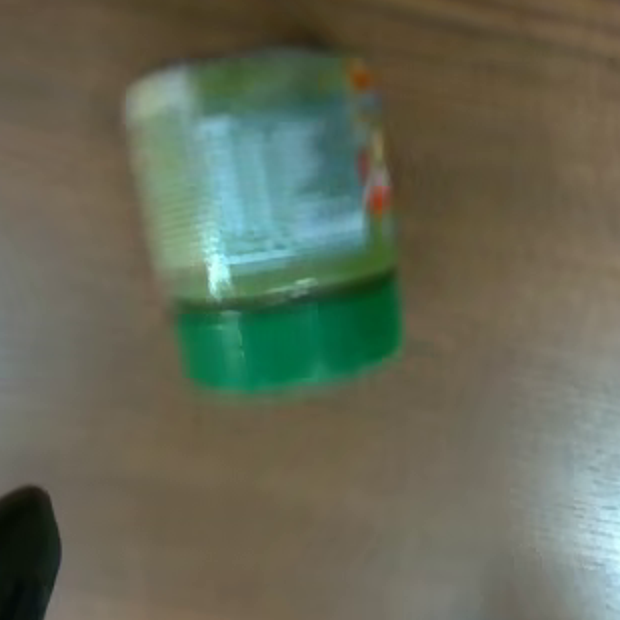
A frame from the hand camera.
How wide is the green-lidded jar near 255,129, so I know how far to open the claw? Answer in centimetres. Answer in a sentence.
The width of the green-lidded jar near 255,129 is 6.4 cm.
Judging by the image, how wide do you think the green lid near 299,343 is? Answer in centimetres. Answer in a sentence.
The width of the green lid near 299,343 is 2.2 cm.
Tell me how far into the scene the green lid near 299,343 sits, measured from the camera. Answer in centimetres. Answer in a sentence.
The photo places the green lid near 299,343 at a depth of 16.5 cm.
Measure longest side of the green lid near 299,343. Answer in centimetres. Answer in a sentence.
Measured end to end, the green lid near 299,343 is approximately 6.0 cm.
